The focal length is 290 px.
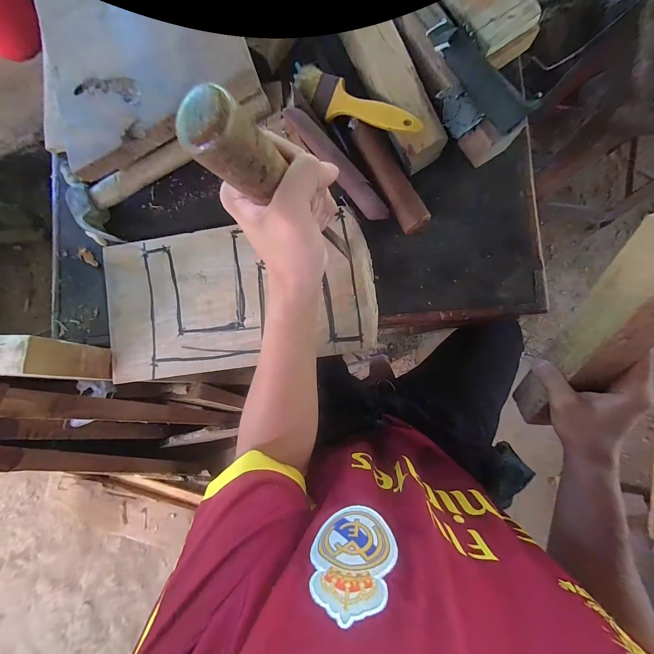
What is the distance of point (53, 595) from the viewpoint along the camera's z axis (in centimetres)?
107.6

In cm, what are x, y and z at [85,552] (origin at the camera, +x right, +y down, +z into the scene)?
(-90.8, 84.5, 107.8)

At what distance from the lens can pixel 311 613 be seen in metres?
0.150

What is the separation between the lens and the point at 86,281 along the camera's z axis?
38.4 centimetres

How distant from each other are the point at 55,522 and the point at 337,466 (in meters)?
1.482

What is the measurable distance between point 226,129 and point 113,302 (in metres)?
0.339

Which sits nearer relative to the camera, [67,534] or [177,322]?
[177,322]

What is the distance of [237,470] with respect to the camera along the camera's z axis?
10.49 inches

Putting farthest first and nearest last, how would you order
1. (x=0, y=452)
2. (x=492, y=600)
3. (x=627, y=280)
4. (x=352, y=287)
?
(x=0, y=452), (x=352, y=287), (x=627, y=280), (x=492, y=600)

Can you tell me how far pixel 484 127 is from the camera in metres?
0.307

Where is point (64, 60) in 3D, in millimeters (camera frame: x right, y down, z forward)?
(-304, -309, 333)

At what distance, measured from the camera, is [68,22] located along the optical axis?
0.335 metres

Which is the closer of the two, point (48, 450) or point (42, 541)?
point (48, 450)

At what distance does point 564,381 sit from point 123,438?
2.911ft

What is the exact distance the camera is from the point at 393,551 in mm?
186

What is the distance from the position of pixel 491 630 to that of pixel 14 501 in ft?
5.782

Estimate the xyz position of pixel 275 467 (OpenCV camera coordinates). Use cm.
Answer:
(-4.7, 12.9, 26.3)

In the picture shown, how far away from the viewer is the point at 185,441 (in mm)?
836

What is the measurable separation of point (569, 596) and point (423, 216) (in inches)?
13.21

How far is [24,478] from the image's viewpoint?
1.159m

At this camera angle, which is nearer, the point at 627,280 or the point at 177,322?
the point at 627,280

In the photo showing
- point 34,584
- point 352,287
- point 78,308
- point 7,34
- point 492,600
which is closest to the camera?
point 492,600

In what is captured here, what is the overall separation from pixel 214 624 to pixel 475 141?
1.501 ft
